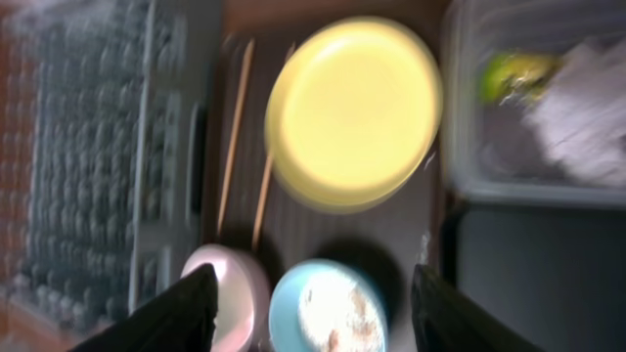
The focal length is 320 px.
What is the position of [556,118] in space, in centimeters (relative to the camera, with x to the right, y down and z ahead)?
(17.7, -4.0, 22.6)

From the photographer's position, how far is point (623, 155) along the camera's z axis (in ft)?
0.69

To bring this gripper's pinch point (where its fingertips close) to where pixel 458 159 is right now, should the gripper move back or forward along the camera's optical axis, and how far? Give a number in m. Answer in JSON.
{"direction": "forward", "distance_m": 0.183}

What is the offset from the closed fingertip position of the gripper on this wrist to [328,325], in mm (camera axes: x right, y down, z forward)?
(19, 118, 227)

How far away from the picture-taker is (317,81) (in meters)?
0.35

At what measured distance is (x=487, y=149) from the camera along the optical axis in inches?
10.43

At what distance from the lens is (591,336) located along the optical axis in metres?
0.23

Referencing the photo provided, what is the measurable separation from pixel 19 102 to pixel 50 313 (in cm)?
44.1

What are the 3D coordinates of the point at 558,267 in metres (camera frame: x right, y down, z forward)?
(0.192, 0.072, 0.244)

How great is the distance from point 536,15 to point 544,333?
0.25m

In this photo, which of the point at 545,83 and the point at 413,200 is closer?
the point at 545,83

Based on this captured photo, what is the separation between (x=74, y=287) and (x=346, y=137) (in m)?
0.50

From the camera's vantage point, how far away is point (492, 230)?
0.878 feet

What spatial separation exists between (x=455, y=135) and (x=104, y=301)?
0.50 metres

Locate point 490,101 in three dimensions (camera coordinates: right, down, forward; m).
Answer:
(0.148, -0.060, 0.258)

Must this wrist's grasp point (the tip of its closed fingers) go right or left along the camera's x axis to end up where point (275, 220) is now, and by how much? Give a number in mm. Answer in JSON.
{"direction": "left", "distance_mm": 41}

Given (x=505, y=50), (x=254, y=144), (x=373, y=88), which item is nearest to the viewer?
(x=505, y=50)

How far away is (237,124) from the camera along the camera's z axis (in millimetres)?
409

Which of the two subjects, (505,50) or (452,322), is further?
(505,50)

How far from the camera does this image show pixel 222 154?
421mm

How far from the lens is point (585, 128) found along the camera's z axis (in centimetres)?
21.5

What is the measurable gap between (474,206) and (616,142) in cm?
10.2

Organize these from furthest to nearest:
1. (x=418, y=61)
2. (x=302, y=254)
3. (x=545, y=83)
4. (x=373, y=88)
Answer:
(x=302, y=254)
(x=373, y=88)
(x=418, y=61)
(x=545, y=83)

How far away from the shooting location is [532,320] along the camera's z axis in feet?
0.82

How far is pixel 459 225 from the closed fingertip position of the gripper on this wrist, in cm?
22.9

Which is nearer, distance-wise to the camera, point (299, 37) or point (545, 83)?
point (545, 83)
